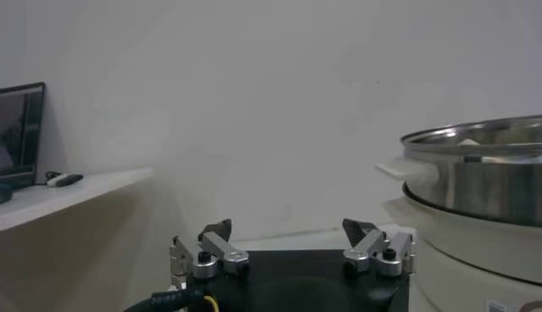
Point [39, 171] has a depth from the camera of 690 mm.
The depth of point [129, 98] is 649 mm.
From the lens, point [134, 264] is about 709 mm away.
The camera sees point [152, 215] at a depth of 685 mm.
Looking through the camera, point [249, 16] is about 602 mm away.
Of the pair point [312, 30] and point [470, 167], the one farther out is point [312, 30].
Point [249, 16] lies at a distance from point [39, 171] of about 641 mm.
A string stretched from point [470, 167] to point [312, 30] would measure 449 mm.
